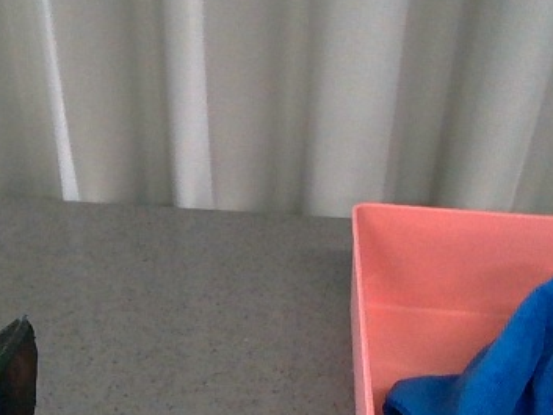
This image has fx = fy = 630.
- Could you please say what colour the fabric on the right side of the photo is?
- The fabric on the right is bright blue.
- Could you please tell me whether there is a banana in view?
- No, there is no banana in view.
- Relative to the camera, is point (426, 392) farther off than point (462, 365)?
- No.
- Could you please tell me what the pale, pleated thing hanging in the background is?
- It is a curtain.
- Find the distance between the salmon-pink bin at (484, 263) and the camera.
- About 0.559 m.
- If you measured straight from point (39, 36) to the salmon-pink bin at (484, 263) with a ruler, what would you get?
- About 0.498 m.
